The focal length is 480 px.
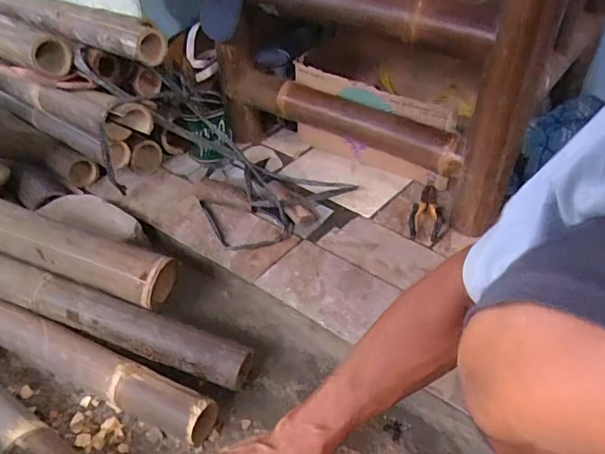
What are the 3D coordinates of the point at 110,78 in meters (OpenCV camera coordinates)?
(-0.348, -0.269, 0.916)

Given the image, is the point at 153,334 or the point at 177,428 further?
the point at 153,334

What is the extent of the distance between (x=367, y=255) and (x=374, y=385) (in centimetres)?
38.8

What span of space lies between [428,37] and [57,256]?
622 millimetres

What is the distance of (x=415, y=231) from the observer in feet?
2.659

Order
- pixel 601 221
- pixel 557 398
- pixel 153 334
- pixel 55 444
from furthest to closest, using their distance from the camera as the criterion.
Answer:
pixel 153 334 → pixel 55 444 → pixel 601 221 → pixel 557 398

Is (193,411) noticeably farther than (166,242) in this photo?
No

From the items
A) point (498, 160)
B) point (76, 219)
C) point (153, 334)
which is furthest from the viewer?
point (76, 219)

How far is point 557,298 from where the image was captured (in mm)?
184

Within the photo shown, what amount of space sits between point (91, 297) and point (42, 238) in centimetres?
11.6

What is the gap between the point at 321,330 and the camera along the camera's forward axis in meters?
0.696

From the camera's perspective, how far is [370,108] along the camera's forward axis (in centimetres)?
84.9

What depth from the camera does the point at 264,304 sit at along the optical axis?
76.5 cm

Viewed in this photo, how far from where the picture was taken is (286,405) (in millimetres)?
644

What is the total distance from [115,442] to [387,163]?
66.5 centimetres

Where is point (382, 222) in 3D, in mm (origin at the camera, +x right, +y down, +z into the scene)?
(144, -6, 842)

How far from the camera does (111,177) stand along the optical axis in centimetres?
90.3

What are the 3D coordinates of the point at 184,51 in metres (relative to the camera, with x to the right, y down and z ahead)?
(-0.220, -0.331, 0.943)

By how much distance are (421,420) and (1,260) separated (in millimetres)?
640

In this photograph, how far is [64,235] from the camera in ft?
2.306

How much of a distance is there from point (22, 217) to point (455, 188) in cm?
71.2

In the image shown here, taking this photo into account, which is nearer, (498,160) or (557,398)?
(557,398)

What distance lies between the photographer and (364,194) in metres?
0.900
